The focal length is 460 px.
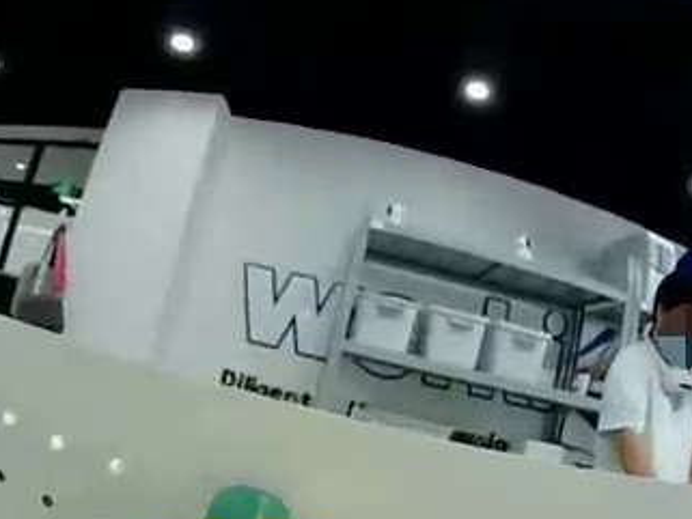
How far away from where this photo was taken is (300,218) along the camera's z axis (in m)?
2.703

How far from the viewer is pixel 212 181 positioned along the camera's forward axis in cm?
266.5

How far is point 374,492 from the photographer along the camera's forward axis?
0.132m

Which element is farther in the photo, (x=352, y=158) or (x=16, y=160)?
(x=16, y=160)

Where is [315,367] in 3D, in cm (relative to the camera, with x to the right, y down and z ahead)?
(-16.0, 59.7, 248.7)

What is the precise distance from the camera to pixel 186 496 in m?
0.129

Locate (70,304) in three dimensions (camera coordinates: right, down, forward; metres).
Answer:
(-1.539, 0.233, 2.217)

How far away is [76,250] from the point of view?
90.59 inches

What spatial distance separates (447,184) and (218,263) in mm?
1514

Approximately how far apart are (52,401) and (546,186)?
129.02 inches

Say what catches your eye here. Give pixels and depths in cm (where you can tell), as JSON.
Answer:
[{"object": "green hook", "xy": [244, 513], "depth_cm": 10.9}, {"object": "person", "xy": [656, 395]}]

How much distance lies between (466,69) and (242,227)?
1670 millimetres

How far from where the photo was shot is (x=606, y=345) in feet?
8.333

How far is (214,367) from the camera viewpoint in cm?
244.0

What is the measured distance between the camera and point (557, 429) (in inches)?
94.49

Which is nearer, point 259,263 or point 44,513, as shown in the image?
point 44,513

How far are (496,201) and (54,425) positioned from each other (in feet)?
9.812

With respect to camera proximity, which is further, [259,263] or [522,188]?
[522,188]
